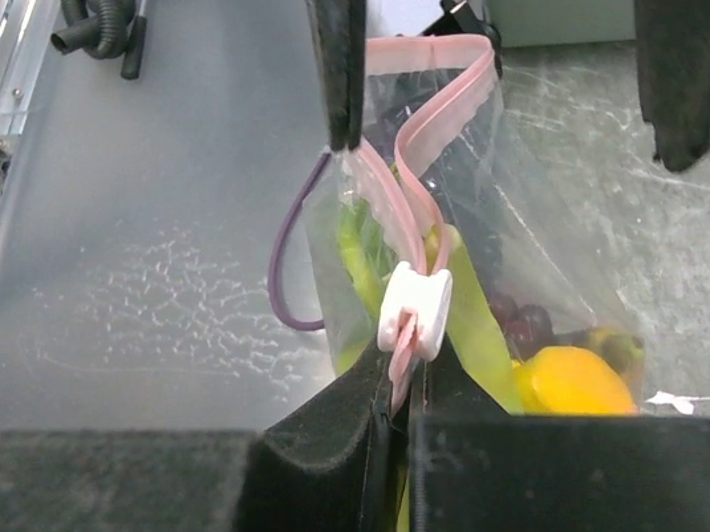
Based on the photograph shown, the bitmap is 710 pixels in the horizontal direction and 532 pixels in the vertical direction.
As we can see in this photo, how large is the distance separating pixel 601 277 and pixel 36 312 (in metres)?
0.511

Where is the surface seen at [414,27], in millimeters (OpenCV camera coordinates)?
(41, -161, 385)

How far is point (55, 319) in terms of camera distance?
1.873ft

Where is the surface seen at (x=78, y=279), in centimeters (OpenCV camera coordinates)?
(-25.5, 1.2, 58.0)

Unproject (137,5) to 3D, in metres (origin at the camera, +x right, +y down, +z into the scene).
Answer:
(-0.246, -0.298, 0.697)

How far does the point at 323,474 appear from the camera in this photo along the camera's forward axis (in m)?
0.044

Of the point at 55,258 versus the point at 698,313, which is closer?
the point at 698,313

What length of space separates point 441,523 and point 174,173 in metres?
0.606

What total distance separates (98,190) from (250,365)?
0.260 metres

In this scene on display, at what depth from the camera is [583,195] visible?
0.476 metres

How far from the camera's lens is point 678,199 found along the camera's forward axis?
0.451m

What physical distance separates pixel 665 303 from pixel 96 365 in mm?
485

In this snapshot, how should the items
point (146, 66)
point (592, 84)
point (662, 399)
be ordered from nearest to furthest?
point (662, 399)
point (592, 84)
point (146, 66)

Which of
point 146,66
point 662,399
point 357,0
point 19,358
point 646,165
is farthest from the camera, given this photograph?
point 146,66

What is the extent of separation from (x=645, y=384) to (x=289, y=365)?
0.926 ft

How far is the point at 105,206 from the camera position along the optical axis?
0.607 m

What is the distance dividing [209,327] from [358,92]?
459 mm

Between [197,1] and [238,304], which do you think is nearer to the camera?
[238,304]

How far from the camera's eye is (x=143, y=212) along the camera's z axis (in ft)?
1.936

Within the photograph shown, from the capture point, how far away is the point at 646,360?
413mm

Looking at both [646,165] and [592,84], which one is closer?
[646,165]

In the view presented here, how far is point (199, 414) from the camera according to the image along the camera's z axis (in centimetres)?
49.4

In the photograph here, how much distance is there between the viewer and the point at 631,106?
1.624 feet
